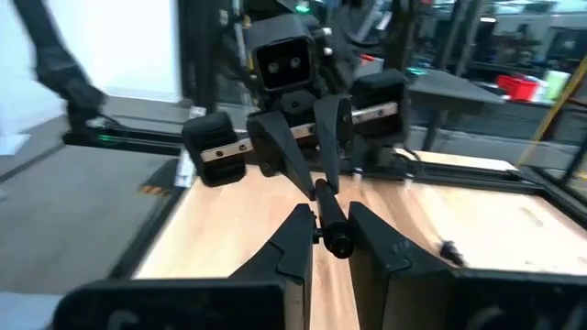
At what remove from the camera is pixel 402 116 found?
0.249m

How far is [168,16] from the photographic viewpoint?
3106mm

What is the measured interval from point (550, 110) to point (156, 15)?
11.990 feet

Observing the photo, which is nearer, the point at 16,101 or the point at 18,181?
the point at 18,181

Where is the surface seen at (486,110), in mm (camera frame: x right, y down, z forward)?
(567, -166, 893)

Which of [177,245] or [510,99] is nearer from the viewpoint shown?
[177,245]

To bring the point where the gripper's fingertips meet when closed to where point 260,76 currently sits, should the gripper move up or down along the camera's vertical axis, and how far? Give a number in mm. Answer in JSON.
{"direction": "up", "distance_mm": 90}

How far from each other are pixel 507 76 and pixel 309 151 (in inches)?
102.37

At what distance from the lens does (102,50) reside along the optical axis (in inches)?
124.74

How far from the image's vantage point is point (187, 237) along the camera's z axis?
0.400 metres

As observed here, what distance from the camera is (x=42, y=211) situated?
1471 mm

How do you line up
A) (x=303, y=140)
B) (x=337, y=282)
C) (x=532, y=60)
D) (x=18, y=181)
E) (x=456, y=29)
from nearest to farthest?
(x=303, y=140) < (x=337, y=282) < (x=456, y=29) < (x=18, y=181) < (x=532, y=60)

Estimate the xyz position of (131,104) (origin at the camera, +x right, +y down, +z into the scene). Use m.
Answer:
(-1.866, -0.671, 3.289)

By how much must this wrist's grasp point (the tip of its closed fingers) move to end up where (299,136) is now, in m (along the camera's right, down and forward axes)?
(-0.010, -0.042, 0.128)

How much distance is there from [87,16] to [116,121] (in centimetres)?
327.9

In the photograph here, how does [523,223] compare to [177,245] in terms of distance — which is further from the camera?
[523,223]

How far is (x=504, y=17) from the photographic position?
3.251 meters

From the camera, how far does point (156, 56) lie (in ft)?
10.720

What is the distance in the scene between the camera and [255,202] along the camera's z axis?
494mm

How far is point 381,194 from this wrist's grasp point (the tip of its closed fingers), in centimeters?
48.3

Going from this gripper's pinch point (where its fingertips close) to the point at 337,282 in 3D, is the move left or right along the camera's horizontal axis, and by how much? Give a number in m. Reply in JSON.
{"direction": "right", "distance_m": 0.036}

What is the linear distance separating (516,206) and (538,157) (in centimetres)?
345.7

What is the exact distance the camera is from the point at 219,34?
1.630ft

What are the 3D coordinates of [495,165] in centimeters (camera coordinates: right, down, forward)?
(49.5, 0.1, 74.3)

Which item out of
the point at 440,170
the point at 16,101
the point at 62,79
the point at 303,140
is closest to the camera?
the point at 303,140

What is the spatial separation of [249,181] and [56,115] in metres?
3.194

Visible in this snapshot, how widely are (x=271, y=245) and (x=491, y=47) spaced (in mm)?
4215
